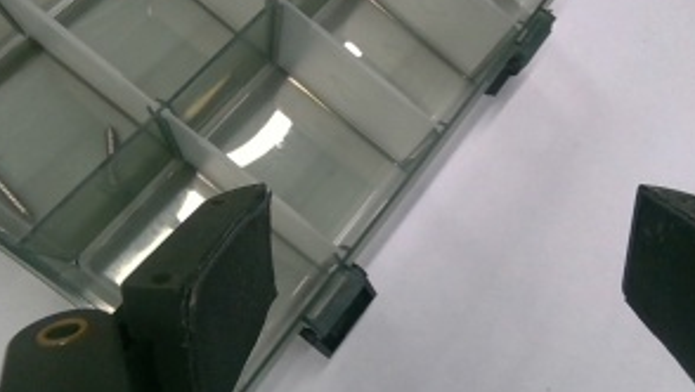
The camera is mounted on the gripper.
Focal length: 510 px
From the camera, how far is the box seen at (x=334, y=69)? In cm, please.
It's about 16.9 centimetres away.
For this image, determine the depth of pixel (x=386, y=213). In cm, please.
14.8 centimetres or so.
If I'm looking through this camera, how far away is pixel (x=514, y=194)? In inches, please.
8.0 inches, roughly.
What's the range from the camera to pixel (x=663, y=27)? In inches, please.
It's 9.4 inches away.
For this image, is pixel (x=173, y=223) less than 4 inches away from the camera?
No
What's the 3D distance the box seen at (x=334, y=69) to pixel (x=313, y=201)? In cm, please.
~4.7 centimetres
